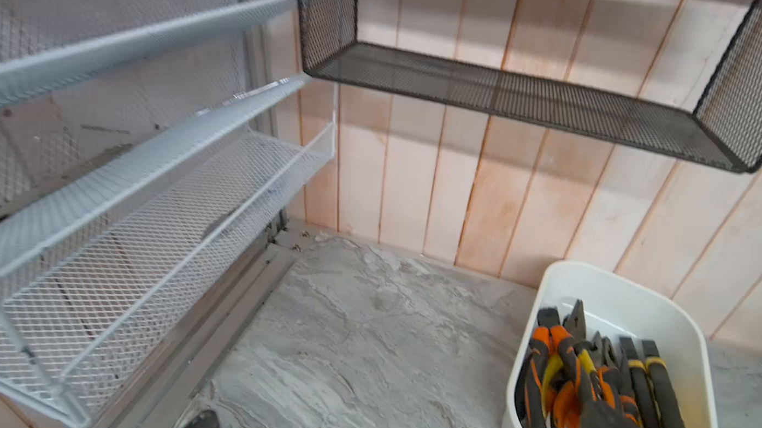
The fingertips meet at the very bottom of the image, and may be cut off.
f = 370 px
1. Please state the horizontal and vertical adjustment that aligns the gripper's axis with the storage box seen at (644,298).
right by 27.5 cm, then down by 18.4 cm
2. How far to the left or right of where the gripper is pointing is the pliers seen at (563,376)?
right by 15.3 cm
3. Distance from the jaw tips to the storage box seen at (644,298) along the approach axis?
26.9 cm
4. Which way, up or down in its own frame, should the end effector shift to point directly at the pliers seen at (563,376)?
down
